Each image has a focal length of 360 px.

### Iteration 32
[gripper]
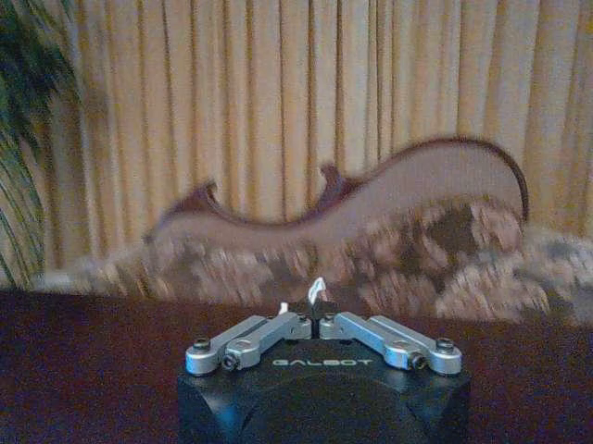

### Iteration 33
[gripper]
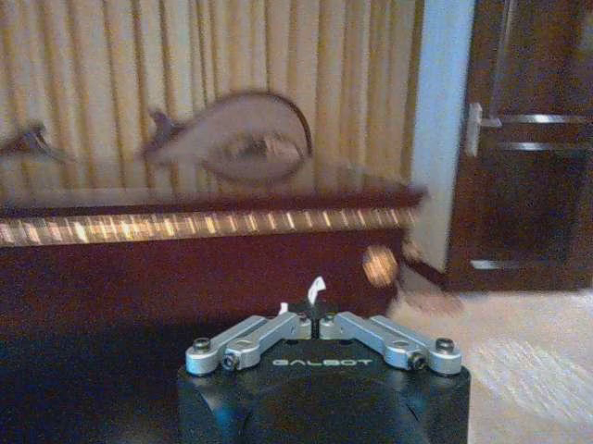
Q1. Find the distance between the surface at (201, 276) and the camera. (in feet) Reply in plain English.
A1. Its depth is about 1.4 feet.

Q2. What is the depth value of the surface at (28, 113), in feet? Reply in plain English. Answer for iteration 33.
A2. The surface at (28, 113) sits about 6.9 feet away.

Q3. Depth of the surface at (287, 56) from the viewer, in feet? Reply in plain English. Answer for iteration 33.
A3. That's 7.5 feet.

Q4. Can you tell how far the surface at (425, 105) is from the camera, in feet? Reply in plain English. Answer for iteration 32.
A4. Around 6.5 feet.

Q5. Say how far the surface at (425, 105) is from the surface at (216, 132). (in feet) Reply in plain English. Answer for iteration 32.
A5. Straight line: 3.9 feet.

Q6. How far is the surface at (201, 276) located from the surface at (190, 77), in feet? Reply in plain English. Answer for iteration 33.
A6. approx 6.8 feet

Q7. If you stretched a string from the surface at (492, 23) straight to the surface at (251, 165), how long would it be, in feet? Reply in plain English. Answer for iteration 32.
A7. ~4.9 feet

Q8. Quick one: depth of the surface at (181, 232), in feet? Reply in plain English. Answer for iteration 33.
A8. Its depth is about 1.3 feet.

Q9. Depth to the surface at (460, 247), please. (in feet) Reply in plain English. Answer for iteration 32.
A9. About 4.0 feet from the camera.

